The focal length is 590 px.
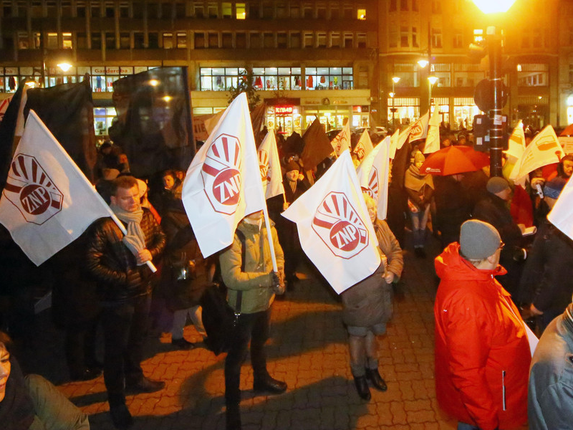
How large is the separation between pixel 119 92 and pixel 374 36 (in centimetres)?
5165

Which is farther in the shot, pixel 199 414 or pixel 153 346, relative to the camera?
pixel 153 346

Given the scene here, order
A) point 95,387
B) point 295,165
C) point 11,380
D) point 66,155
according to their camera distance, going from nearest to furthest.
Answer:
point 11,380 → point 66,155 → point 95,387 → point 295,165

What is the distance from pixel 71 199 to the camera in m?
4.47

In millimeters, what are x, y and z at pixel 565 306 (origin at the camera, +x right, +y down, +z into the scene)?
(2227, 730, 4792)

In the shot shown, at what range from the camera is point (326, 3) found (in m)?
53.4

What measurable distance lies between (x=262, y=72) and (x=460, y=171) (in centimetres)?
4661

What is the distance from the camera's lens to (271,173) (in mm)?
7060

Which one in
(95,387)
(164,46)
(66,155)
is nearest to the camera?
(66,155)

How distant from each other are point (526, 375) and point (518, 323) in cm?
29

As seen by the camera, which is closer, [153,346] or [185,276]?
[185,276]

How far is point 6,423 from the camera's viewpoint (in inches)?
109

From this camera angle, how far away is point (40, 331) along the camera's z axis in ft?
23.1

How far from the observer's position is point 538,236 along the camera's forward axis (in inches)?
202

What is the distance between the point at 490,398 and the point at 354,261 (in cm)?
166

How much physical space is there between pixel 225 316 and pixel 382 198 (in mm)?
2054

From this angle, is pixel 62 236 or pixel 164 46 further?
pixel 164 46

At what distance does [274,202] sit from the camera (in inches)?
326

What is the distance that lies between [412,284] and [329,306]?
1622 millimetres

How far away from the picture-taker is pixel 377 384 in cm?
524

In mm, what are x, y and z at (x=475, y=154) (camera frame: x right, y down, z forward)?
(2805, -901, 8892)

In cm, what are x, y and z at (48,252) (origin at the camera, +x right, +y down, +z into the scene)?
(-184, 29, 451)

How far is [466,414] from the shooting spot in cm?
337
